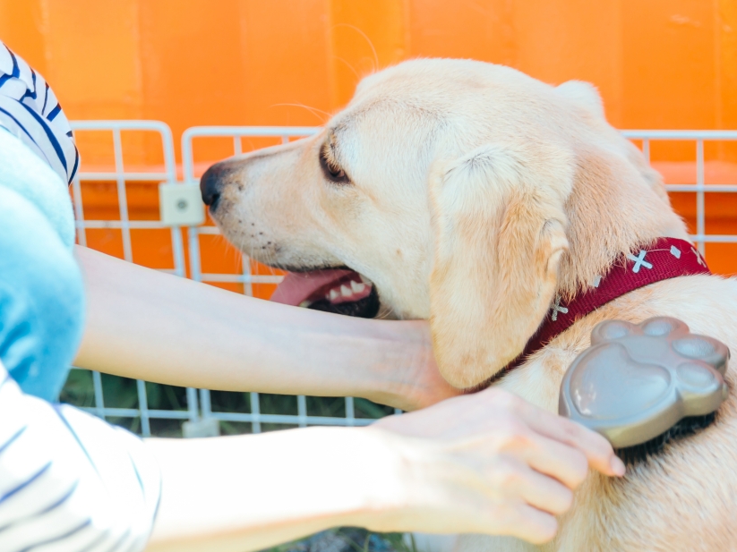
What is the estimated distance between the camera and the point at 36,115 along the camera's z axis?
200cm

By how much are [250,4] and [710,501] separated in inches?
58.7

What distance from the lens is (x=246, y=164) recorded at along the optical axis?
2.33 metres

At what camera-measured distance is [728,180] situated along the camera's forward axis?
8.44 ft

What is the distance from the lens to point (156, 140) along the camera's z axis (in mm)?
2781

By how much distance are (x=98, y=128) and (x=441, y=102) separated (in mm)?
954

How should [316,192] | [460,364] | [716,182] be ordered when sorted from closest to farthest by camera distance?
[460,364], [316,192], [716,182]

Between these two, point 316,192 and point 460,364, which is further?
point 316,192

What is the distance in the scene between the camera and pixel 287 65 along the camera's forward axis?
8.95 feet

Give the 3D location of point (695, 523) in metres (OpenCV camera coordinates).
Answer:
(0.38, 0.29, 1.61)

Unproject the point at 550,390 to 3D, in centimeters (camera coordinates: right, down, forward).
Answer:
(23, 15, 180)

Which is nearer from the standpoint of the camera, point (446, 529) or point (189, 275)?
point (446, 529)

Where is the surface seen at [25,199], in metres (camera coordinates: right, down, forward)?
(-0.36, -0.08, 1.45)

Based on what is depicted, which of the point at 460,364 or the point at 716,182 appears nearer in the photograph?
the point at 460,364

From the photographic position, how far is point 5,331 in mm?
1291

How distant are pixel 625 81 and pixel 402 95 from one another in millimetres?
678

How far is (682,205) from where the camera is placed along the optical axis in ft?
8.65

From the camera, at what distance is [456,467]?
56.5 inches

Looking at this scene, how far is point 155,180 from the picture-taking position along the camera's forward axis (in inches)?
108

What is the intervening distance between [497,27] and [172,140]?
0.67m

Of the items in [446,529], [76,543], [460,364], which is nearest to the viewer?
[76,543]

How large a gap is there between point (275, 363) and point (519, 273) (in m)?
0.39

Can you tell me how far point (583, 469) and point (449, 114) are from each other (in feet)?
2.24
